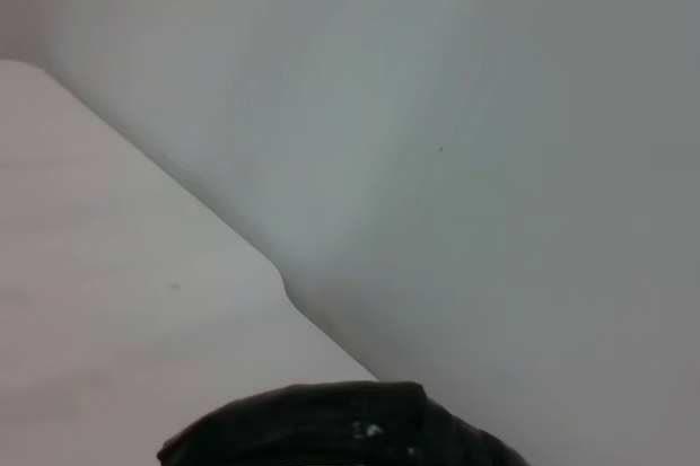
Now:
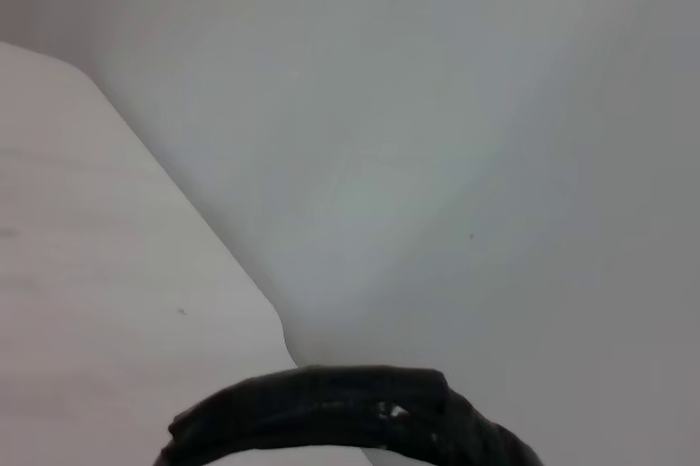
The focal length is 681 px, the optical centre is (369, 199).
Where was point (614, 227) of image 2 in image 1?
[577, 110]
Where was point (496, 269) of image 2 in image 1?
[471, 178]
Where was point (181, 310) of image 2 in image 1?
[174, 286]
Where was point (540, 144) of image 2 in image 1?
[488, 42]
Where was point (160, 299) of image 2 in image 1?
[151, 280]
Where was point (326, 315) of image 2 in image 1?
[322, 257]
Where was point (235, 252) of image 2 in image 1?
[222, 214]
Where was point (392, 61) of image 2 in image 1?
out of view
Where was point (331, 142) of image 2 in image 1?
[286, 85]
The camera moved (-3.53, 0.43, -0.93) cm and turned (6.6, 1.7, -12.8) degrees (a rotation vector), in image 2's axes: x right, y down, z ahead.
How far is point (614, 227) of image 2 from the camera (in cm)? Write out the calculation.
Same point in image 1: (577, 110)
Lens distortion: small
Without the rotation = (577, 110) rotated by (-6.6, -1.7, 12.8) degrees = (560, 234)
Parallax in x = 560 - 614 = -54 px
Pixels from centre = 560 - 369 = 191 px
Depth = (focal length * move right - pixels from centre * move ahead) / parallax = (681 * (-3.53) - 191 * (-0.93)) / (-54) = (-2403.93 - (-177.63)) / (-54) = -2226.3 / (-54) = 41.2 cm
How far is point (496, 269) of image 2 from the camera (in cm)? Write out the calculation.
Same point in image 1: (471, 178)
Lens distortion: small
Without the rotation = (471, 178) rotated by (-6.6, -1.7, 12.8) degrees = (444, 277)
Parallax in x = 444 - 496 = -52 px
Pixels from centre = 444 - 369 = 75 px
Depth = (focal length * move right - pixels from centre * move ahead) / parallax = (681 * (-3.53) - 75 * (-0.93)) / (-52) = (-2403.93 - (-69.75)) / (-52) = -2334.18 / (-52) = 44.9 cm
